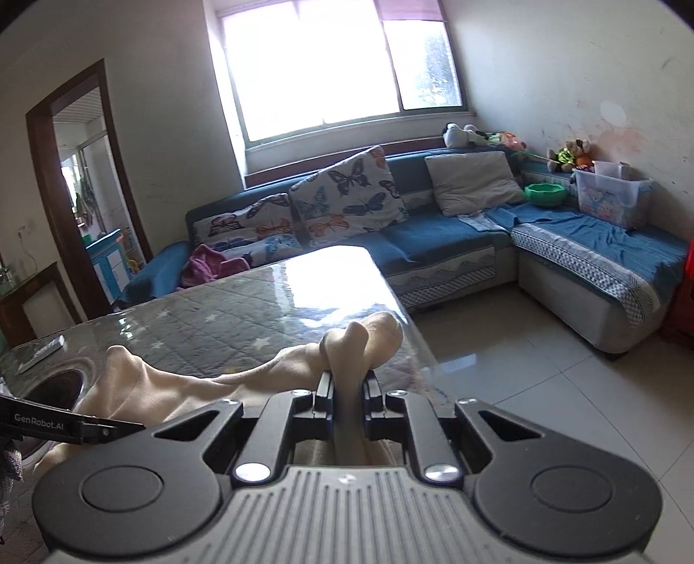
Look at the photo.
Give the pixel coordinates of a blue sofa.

<412, 234>

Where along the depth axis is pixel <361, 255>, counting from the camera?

0.58 m

